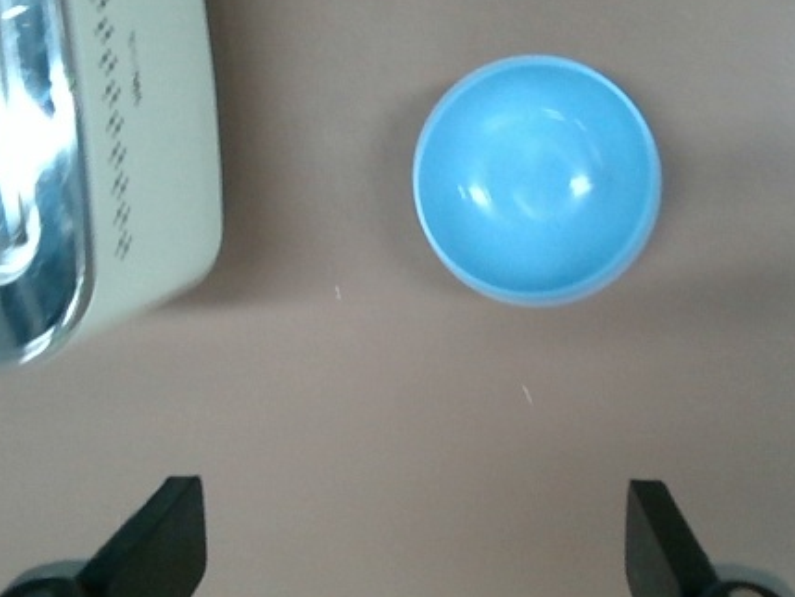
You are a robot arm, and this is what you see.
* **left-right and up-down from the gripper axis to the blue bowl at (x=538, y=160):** Right: 56 millimeters; up: 92 millimeters.
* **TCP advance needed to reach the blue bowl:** 272 millimeters.
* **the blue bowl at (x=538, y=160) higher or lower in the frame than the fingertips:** Higher.
